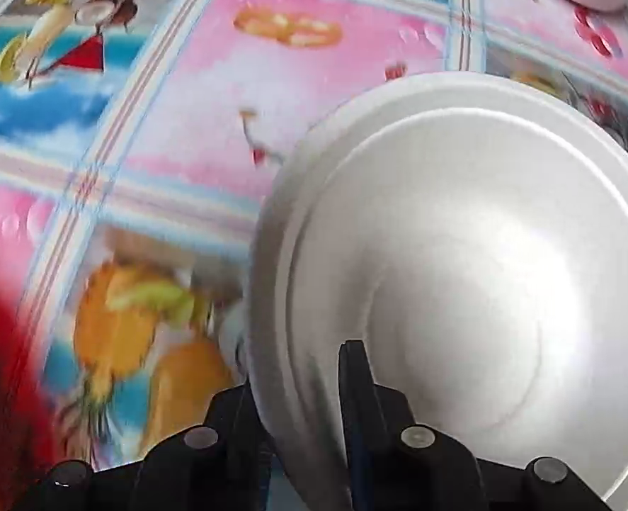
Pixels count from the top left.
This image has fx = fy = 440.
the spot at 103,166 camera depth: 16.6 cm
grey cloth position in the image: Not in view
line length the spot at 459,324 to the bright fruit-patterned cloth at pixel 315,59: 13.4 cm
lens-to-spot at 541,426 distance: 13.3 cm
